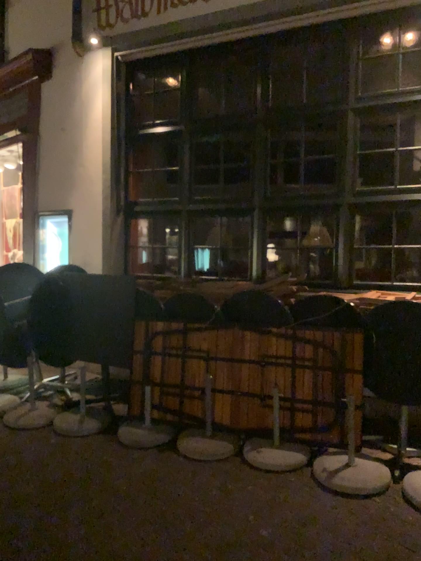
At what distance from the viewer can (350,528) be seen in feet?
7.97

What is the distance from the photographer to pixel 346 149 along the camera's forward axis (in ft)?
13.6

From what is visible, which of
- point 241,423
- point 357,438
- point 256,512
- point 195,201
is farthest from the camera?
point 195,201

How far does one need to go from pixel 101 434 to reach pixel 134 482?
79 centimetres

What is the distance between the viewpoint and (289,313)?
338 cm

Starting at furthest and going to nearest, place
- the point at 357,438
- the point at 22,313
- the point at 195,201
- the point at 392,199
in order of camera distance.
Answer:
1. the point at 195,201
2. the point at 22,313
3. the point at 392,199
4. the point at 357,438

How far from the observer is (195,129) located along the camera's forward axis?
480cm

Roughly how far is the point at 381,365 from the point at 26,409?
2828mm

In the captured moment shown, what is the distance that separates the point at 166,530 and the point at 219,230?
2.92 m

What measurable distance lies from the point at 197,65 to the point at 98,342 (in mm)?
2915

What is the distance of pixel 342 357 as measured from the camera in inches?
126

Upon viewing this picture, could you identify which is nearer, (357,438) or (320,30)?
(357,438)

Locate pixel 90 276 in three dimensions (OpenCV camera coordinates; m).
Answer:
(-1.07, 0.02, 4.22)

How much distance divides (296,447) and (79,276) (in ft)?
7.74

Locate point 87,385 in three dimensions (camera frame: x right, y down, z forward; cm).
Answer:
(-99, 90, 382)

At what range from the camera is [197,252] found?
4848 millimetres

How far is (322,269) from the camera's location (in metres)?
4.64

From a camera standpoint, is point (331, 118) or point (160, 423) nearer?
point (160, 423)

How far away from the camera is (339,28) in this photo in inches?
162

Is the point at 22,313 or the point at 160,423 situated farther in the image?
the point at 22,313

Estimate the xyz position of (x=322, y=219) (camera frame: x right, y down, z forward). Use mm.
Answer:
(1037, -508, 4336)

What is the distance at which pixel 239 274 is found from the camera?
4.63m

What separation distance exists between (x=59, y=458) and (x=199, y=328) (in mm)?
1317
